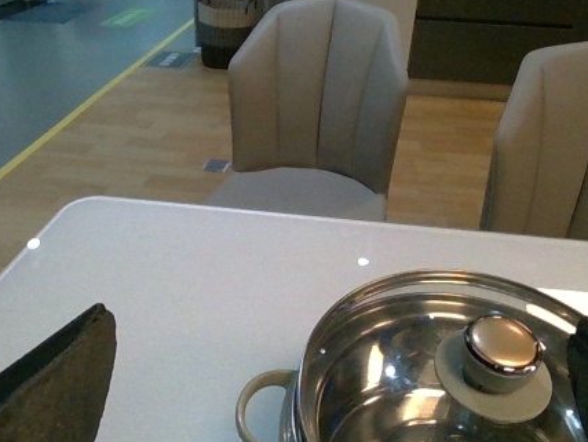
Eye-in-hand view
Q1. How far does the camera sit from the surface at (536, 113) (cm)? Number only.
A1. 112.7

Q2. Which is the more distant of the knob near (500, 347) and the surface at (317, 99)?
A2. surface at (317, 99)

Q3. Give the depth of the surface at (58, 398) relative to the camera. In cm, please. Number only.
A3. 7.9

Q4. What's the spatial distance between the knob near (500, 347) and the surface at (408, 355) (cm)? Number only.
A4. 11.7

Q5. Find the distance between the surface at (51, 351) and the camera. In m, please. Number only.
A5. 0.083

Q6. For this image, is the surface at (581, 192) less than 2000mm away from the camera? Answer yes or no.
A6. Yes.

